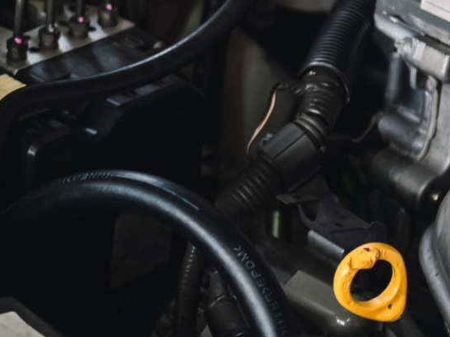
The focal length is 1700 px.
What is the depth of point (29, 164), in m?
0.898
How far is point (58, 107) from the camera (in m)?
0.916
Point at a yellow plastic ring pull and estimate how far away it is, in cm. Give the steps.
Location: (384, 299)
Endpoints: (357, 246), (390, 322)
Span in the image = √((390 − 357)² + (322 − 246)²) = 83 px
True span ≈ 3.9 cm
Depth = focal length × true span ÷ span in the image = 1700 × 3.9 ÷ 83 = 79.9 cm
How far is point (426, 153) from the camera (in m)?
0.899
